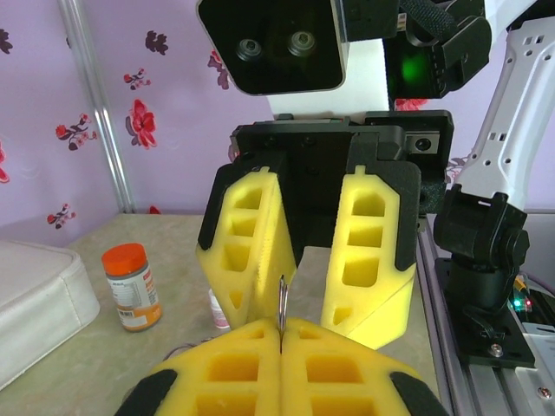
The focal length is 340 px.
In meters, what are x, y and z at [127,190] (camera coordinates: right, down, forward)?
(-0.405, -0.047, 0.913)

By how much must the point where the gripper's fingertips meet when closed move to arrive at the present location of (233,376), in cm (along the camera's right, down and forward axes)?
(-1.0, 0.6, -2.3)

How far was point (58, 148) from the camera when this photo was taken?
2.424ft

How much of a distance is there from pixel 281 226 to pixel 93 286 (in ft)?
1.788

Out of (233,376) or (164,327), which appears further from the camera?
(164,327)

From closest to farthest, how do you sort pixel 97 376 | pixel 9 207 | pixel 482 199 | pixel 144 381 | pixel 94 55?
pixel 144 381 → pixel 482 199 → pixel 97 376 → pixel 9 207 → pixel 94 55

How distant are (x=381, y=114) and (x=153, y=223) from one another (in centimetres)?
74.3

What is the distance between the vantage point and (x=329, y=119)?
161 millimetres

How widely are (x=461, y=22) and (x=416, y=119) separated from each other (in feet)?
0.424

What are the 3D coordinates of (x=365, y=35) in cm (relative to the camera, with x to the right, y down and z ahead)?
(2.9, -5.7, 11.2)

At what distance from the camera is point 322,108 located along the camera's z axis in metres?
0.164

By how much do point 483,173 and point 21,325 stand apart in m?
0.548

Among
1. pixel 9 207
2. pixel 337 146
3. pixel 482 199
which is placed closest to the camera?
pixel 337 146

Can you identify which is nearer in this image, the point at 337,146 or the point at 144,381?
the point at 144,381

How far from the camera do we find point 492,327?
370 mm

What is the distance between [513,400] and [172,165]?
0.782 meters

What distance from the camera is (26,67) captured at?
669mm

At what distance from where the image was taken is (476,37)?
214mm

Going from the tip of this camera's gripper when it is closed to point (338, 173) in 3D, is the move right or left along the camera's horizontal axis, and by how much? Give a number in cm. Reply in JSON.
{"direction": "right", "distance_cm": 2.6}

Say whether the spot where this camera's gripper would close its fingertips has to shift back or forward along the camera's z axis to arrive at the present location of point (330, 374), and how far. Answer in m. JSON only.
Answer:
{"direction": "back", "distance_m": 0.023}

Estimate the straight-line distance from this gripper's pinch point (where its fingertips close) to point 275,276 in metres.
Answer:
0.036

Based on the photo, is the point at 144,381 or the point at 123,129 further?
the point at 123,129

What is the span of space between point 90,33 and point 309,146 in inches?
33.77

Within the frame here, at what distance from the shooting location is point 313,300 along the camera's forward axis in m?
0.479

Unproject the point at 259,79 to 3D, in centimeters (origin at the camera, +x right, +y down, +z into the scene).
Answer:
(-0.7, -4.8, 12.7)

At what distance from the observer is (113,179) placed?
0.890 metres

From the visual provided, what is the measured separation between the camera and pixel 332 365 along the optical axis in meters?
0.072
